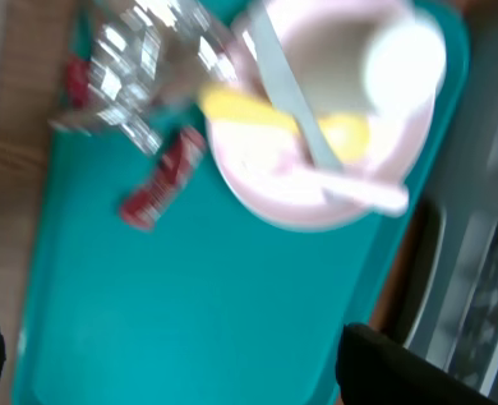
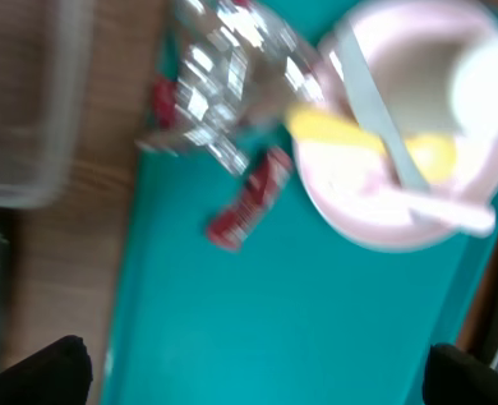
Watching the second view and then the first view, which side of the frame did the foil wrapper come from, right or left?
Right.
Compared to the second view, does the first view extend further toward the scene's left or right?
Right.
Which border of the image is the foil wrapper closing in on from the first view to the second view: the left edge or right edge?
Right edge.
